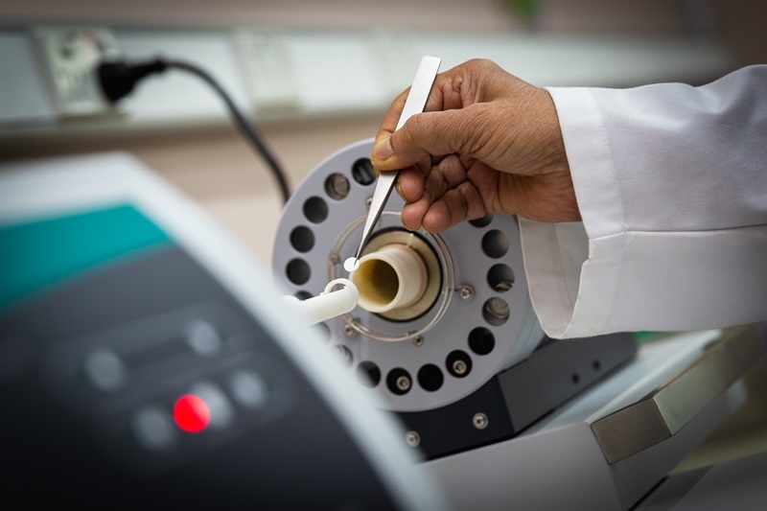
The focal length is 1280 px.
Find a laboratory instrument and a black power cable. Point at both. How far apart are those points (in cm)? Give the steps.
Laboratory instrument: at (390, 176), depth ≈ 65.3 cm
Black power cable: at (133, 74), depth ≈ 98.9 cm
Offset in the image plane ≈ 22.0 cm
Depth offset = 98.9 - 65.3 = 33.6 cm
Straight-line distance = √(offset in the image plane² + depth offset²) = √(22.0² + 33.6²) = 40.2 cm
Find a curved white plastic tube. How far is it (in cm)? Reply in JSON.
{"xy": [327, 302], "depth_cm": 58.7}
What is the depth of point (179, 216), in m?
0.44
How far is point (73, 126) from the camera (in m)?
0.98
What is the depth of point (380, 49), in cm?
130.9
